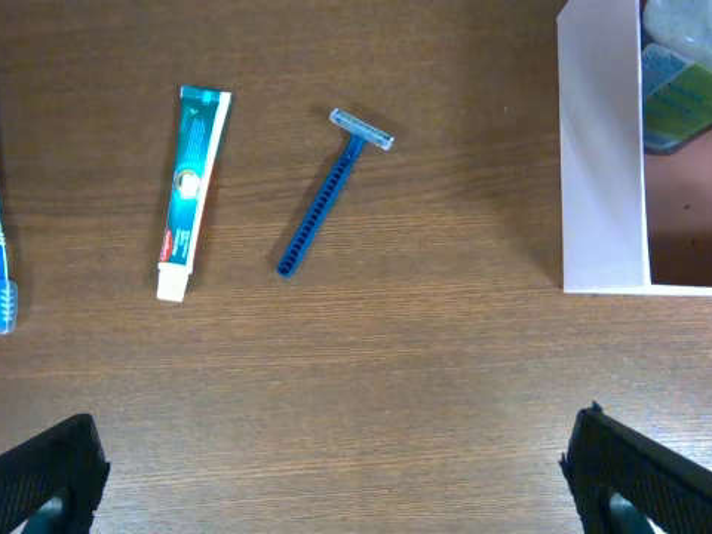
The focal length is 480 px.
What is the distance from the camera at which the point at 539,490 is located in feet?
1.006

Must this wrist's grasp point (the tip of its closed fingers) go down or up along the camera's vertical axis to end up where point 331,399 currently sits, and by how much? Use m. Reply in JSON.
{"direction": "down", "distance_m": 0.052}

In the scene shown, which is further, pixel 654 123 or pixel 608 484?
pixel 654 123

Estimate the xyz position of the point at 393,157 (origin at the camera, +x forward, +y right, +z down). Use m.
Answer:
(0.326, 0.025, -0.073)

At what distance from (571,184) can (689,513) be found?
271mm

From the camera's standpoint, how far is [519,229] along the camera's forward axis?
1.054 ft

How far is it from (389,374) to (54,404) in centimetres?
22.5

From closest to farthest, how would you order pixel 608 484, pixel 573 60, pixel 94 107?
pixel 608 484 < pixel 573 60 < pixel 94 107

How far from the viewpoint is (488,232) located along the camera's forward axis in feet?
1.054

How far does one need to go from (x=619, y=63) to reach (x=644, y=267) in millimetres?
106

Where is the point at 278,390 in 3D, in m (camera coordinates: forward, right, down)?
(0.313, -0.051, 0.081)

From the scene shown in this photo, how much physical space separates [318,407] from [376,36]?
0.255 meters

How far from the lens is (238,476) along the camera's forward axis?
0.309 meters

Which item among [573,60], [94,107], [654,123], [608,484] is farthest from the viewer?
[94,107]

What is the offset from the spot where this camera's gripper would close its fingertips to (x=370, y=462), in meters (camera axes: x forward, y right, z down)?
(0.214, 0.013, 0.091)

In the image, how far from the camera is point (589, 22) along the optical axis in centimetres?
28.1

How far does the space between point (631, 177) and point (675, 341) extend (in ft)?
0.463

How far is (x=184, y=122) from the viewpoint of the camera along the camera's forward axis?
0.318 m

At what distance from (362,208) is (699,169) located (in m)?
0.223

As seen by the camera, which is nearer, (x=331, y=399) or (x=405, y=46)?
(x=331, y=399)

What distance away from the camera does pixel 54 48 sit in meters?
0.336

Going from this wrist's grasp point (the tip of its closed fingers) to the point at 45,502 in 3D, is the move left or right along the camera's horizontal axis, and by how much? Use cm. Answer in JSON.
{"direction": "left", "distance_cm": 4.6}

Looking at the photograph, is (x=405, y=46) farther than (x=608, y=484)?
Yes

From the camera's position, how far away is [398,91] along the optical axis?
33.1 centimetres

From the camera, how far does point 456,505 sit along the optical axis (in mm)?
306

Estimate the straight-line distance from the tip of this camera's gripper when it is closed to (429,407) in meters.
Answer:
0.230

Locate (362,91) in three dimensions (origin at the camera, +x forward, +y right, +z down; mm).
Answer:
(331, 4, -121)
